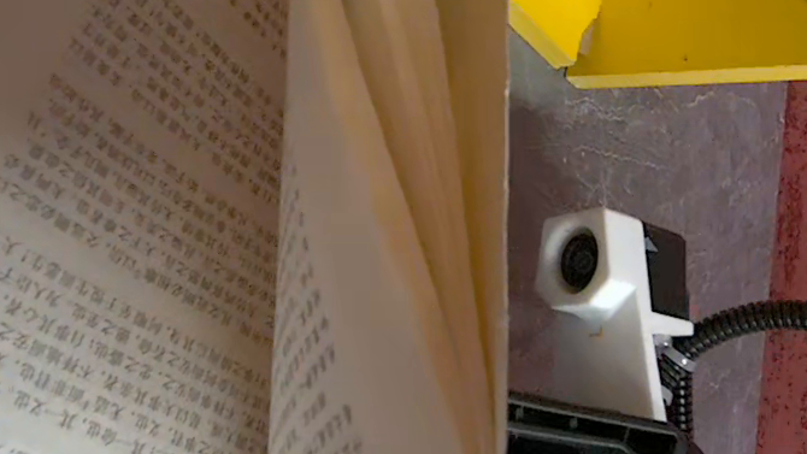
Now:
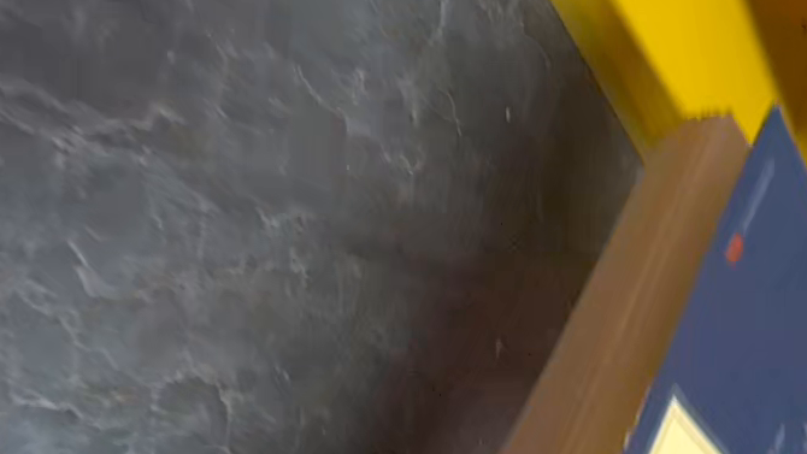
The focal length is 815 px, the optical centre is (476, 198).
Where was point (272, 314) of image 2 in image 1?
out of view
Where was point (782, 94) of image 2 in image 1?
out of view
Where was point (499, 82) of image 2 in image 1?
out of view
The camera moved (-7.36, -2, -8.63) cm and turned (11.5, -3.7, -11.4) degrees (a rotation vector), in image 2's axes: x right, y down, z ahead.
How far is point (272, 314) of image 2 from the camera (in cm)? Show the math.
Same point in image 1: out of view, so can't triangulate
Depth by eye ≈ 21.9 cm
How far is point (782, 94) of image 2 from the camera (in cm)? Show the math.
Same point in image 1: out of view, so can't triangulate
Depth by eye ≈ 47.0 cm
